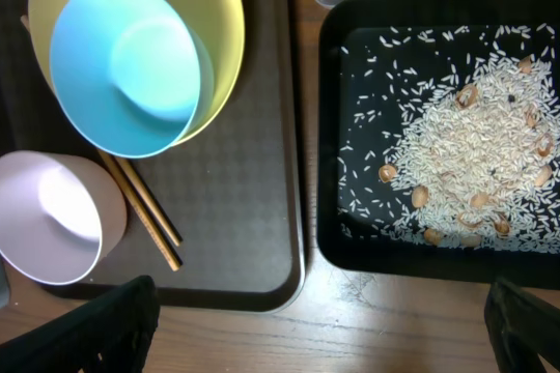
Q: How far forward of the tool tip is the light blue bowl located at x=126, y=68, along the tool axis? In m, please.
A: 0.223 m
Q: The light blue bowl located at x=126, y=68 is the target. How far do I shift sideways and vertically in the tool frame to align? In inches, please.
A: left 6.4 in / up 1.7 in
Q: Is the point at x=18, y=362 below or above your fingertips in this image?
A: below
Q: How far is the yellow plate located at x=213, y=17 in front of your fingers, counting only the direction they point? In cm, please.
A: 22.3 cm
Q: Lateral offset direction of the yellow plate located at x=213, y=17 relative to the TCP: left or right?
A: left
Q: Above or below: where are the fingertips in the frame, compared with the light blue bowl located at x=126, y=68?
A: below
